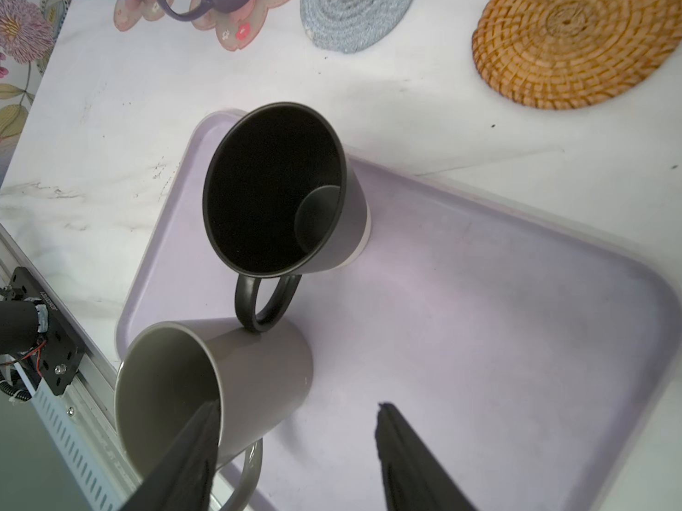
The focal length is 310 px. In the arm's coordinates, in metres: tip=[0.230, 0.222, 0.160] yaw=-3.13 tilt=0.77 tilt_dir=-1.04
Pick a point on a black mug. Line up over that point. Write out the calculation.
Black mug: pixel (286, 217)
Where the gripper would land: (385, 362)
Offset right in the picture ≈ -0.066 m
Offset up in the picture ≈ 0.102 m
Picture right, in the arm's axes = (cos(yaw), sin(yaw)) = (cos(-3.13), sin(-3.13)) = (-1.000, -0.012)
Picture up, in the arm's axes = (-sin(yaw), cos(yaw)) = (0.012, -1.000)
Move = offset right × picture right + offset up × picture up = -0.066 × (-1.000, -0.012) + 0.102 × (0.012, -1.000) = (0.067, -0.101) m
Target = tip + move = (0.230, 0.222) + (0.067, -0.101) = (0.297, 0.121) m
Distance to move = √(0.067² + (-0.101)²) = 0.121 m
Lined up to begin with (within 0.02 m)? 0.121 ≥ 0.02, so no
